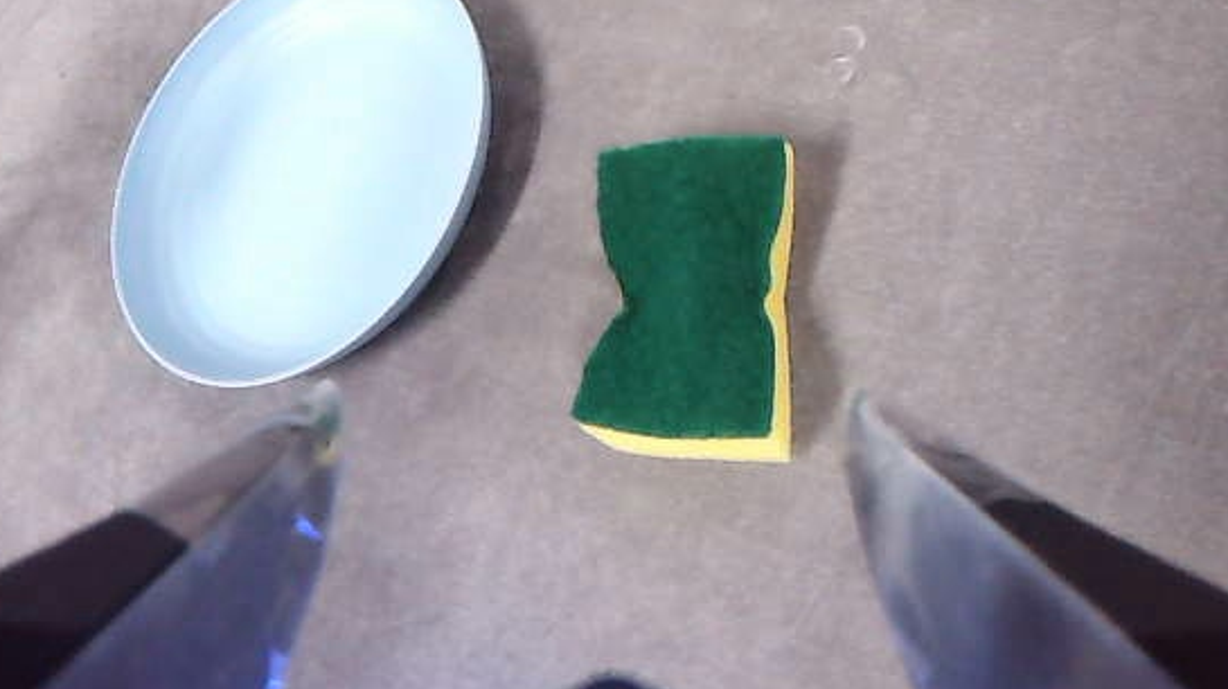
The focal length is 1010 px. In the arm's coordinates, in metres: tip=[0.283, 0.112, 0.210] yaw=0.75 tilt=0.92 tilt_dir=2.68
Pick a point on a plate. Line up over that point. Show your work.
Plate: at (300, 165)
Where the gripper would land: (874, 598)
Error right in the image ≈ -0.232 m
Error up in the image ≈ 0.191 m
Image right, in the arm's axes = (cos(yaw), sin(yaw)) = (cos(0.75), sin(0.75)) = (0.732, 0.682)
Image up, in the arm's axes = (-sin(yaw), cos(yaw)) = (-0.682, 0.732)
Move = error right · image right + error up · image up = -0.232 · (0.732, 0.682) + 0.191 · (-0.682, 0.732) = (-0.300, -0.018) m
Goal = tip + move = (0.283, 0.112) + (-0.300, -0.018) = (-0.017, 0.094) m
Distance to move = √((-0.300)² + (-0.018)²) = 0.301 m
Lined up to begin with (within 0.02 m)? 0.301 ≥ 0.02, so no
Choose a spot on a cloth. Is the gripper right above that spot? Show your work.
Cloth: at (688, 296)
Where the gripper would land: (874, 598)
Error right in the image ≈ -0.040 m
Error up in the image ≈ 0.085 m
Image right, in the arm's axes = (cos(yaw), sin(yaw)) = (cos(0.75), sin(0.75)) = (0.732, 0.682)
Image up, in the arm's axes = (-sin(yaw), cos(yaw)) = (-0.682, 0.732)
Move = error right · image right + error up · image up = -0.040 · (0.732, 0.682) + 0.085 · (-0.682, 0.732) = (-0.087, 0.035) m
Goal = tip + move = (0.283, 0.112) + (-0.087, 0.035) = (0.196, 0.147) m
Distance to move = √((-0.087)² + 0.035²) = 0.094 m
Lined up (within 0.02 m)? 0.094 ≥ 0.02, so no
